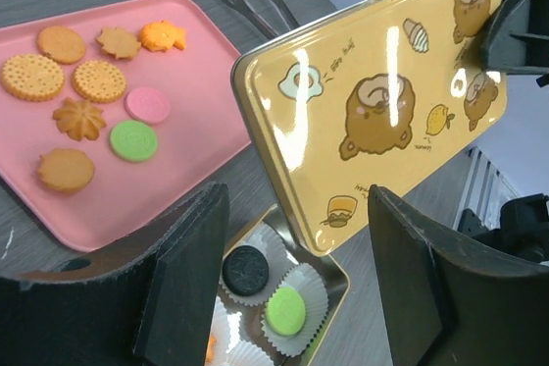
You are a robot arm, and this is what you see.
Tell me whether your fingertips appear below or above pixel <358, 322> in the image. above
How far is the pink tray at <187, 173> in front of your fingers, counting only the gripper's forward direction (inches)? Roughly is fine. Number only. 6
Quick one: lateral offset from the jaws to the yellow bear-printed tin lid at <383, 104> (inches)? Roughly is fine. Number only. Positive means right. +2
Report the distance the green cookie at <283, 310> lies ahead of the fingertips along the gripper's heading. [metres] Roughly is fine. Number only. 0.03
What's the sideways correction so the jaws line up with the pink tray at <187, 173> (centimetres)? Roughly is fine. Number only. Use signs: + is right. -12
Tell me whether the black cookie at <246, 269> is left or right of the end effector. left
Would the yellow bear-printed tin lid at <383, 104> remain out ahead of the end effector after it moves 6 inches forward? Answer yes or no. no
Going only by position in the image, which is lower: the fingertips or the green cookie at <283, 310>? the green cookie at <283, 310>
